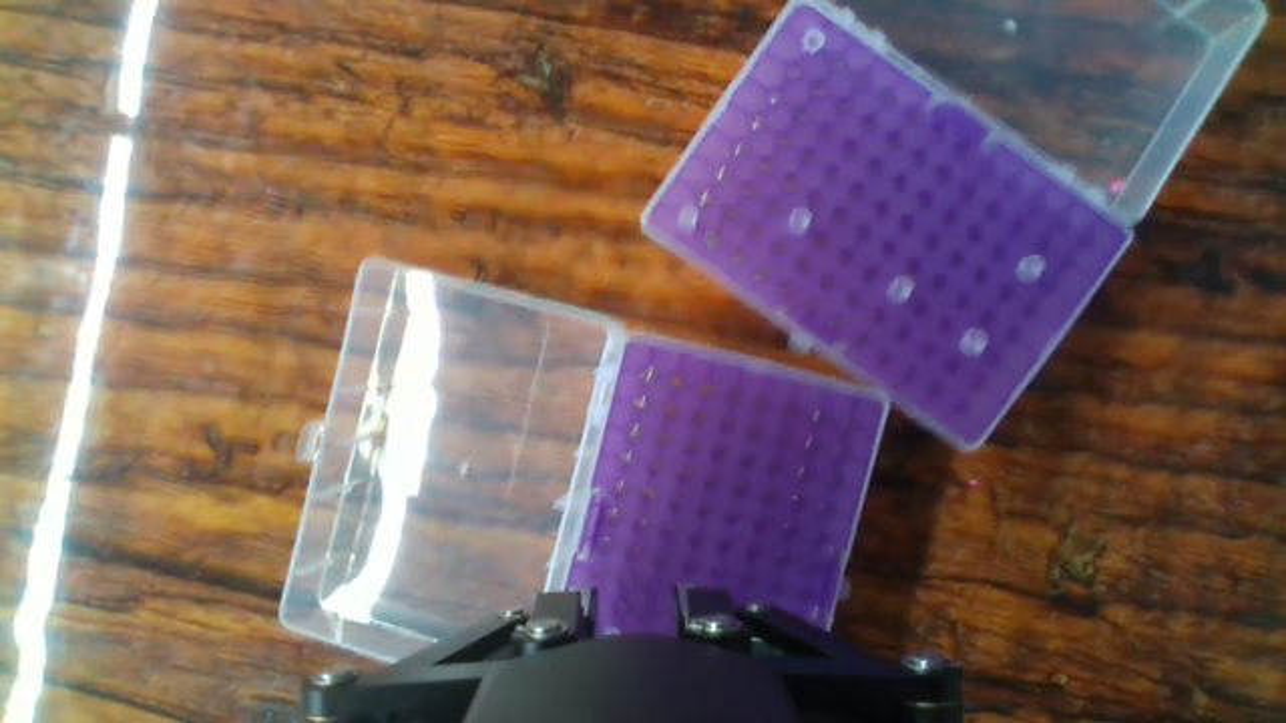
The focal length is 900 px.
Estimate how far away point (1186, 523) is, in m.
0.317
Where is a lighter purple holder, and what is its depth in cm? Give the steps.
Location: (854, 199)
Endpoints: (720, 103), (1055, 342)
Apparent span = sqrt((1055 - 720)^2 + (342 - 103)^2) = 412 px
Real span ≈ 12.1 cm
Distance = focal length * real span / apparent span = 900 * 12.1 / 412 = 26.4 cm
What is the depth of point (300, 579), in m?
0.316
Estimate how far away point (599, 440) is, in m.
0.271
